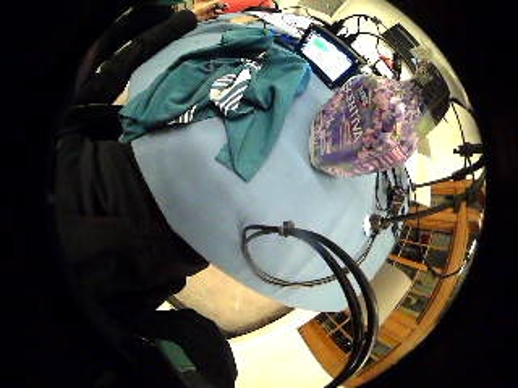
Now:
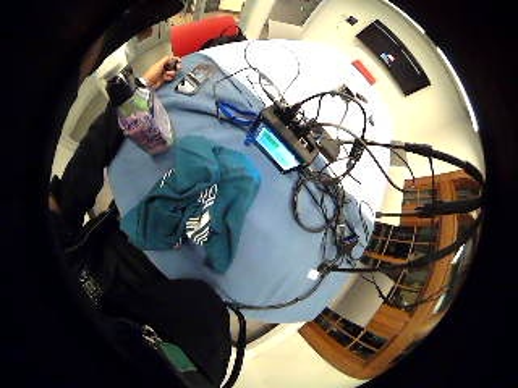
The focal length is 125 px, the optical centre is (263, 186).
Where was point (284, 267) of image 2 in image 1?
[337, 198]
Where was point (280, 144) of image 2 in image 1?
[331, 48]
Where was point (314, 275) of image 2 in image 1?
[366, 227]
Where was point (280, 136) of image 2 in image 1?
[332, 40]
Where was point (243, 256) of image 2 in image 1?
[284, 157]
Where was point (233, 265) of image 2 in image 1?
[267, 171]
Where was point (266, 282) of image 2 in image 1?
[311, 217]
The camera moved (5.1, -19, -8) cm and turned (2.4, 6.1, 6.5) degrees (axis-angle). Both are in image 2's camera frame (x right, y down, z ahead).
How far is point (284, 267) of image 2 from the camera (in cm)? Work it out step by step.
Match in image 1: (337, 198)
Lens distortion: too large to triangulate
Depth ≈ 27.8 cm
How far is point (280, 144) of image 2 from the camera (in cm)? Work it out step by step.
Match in image 1: (331, 48)
Lens distortion: too large to triangulate
Depth ≈ 22.6 cm
